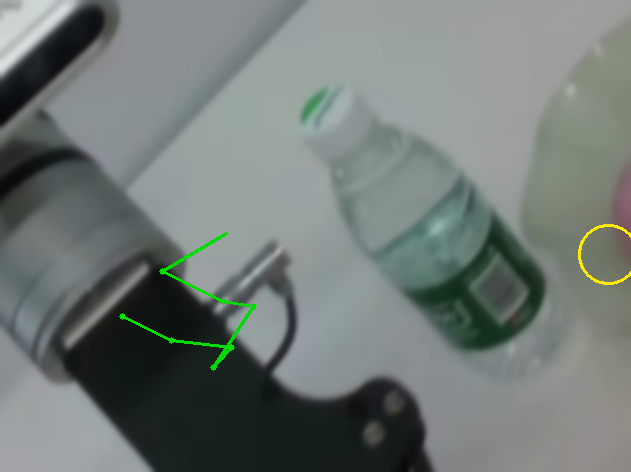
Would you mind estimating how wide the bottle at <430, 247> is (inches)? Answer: 2.3 in.
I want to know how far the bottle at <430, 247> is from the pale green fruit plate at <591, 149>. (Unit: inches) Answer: 4.7 in.
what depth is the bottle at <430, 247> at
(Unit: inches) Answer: 21.6 in.
